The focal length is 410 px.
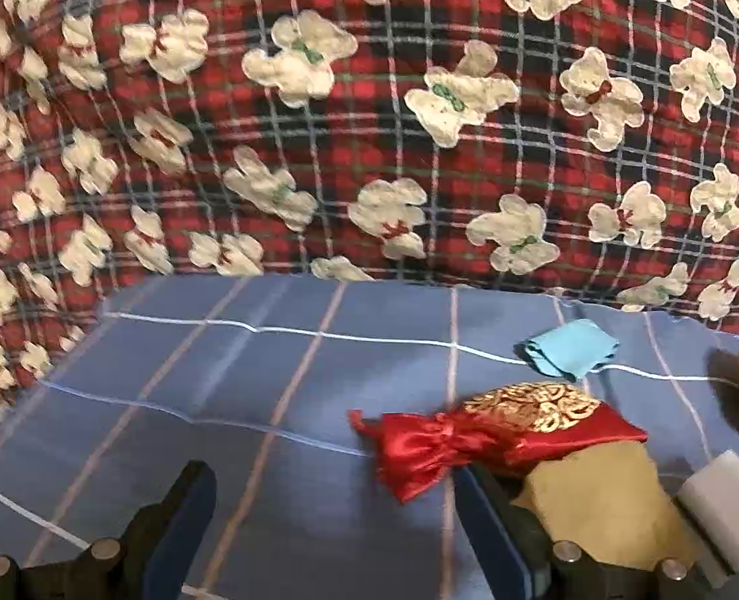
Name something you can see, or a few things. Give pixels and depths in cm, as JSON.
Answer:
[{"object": "folded light blue cloth", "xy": [567, 347], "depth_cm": 25.0}, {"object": "blue checked tablecloth", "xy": [263, 395], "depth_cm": 21.9}, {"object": "yellow cloth", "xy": [603, 511], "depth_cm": 10.9}]

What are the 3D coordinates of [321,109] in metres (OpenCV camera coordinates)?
(-0.030, -0.133, 0.259)

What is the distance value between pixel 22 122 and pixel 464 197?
460 mm

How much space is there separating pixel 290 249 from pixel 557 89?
25.3 centimetres

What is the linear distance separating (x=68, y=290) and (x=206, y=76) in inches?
12.34

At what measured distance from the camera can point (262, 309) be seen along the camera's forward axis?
30.4 centimetres

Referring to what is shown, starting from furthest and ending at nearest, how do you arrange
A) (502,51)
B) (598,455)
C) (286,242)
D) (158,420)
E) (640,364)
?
(286,242) → (640,364) → (502,51) → (158,420) → (598,455)

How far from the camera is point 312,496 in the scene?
16.2 centimetres

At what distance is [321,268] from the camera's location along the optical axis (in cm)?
35.6

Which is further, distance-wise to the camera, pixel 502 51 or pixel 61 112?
pixel 61 112

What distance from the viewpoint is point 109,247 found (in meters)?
0.37

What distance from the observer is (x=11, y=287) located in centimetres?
38.4

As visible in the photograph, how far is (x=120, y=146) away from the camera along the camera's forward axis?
0.30m

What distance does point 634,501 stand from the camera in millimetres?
111

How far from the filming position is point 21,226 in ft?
1.14

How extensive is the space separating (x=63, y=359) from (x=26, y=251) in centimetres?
24.1

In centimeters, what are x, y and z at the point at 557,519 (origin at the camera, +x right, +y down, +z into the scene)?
(6.4, 6.9, 10.9)

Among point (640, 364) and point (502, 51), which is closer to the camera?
point (502, 51)
